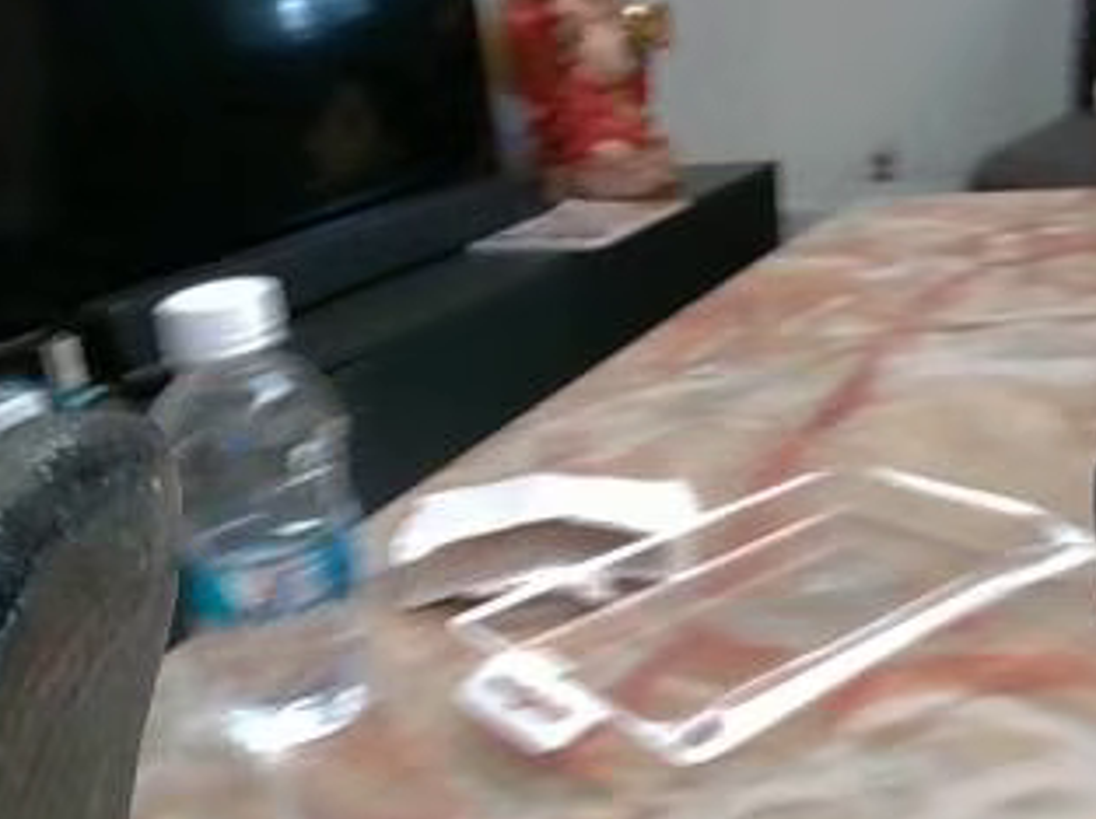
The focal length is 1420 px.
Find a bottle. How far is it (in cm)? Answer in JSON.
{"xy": [257, 526], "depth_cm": 38.7}
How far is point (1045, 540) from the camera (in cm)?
45.3
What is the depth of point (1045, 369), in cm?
63.3
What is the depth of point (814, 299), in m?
0.810
